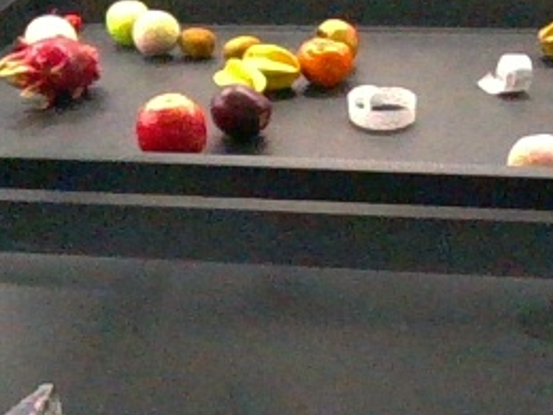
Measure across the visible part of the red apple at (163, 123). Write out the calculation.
Physical size: about 8.6 cm
Endpoints: (137, 123), (205, 123)
Apparent size = 205 - 137 = 68 px
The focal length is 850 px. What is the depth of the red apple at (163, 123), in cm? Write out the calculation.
Distance = focal length * physical size / apparent size = 850 * 8.6 / 68 = 107.5 cm
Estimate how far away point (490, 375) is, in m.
0.76
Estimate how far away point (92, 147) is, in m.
1.16
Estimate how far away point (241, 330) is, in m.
0.82
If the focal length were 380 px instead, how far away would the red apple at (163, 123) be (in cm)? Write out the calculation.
Distance = focal length * physical size / apparent size = 380 * 8.6 / 68 = 48.1 cm
